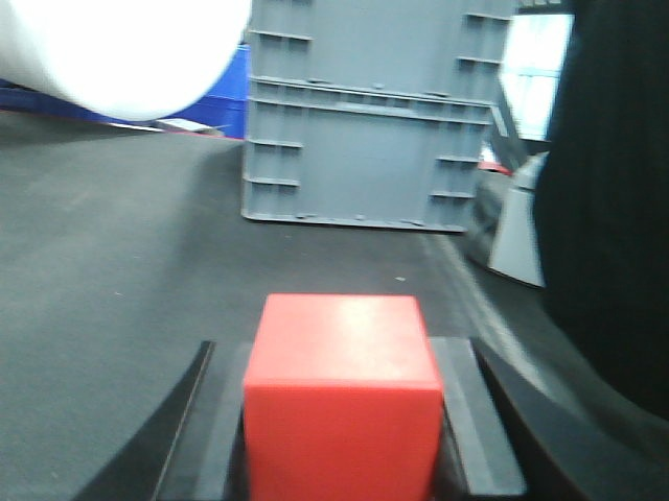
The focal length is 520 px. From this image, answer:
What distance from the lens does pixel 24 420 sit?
1.337 feet

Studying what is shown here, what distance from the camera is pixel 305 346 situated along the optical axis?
0.315 ft

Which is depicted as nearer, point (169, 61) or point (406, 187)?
point (406, 187)

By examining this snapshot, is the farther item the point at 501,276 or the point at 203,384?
the point at 501,276

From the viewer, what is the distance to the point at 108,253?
2.295 ft

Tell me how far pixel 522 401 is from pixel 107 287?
0.61m

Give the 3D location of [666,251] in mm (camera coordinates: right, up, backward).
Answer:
(250, -14, -391)

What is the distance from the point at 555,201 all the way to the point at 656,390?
7.23 inches

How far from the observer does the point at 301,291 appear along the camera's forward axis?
0.67 meters

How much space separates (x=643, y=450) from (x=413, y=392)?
0.45 m

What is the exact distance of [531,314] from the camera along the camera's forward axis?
2.231ft

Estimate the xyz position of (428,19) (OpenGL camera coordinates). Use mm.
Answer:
(141, 325, -788)

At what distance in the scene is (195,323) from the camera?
0.57 metres

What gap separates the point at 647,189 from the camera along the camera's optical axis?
15.68 inches

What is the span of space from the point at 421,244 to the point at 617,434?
0.46 m

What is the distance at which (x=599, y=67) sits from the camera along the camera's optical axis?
1.433 ft

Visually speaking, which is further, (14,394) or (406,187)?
(406,187)
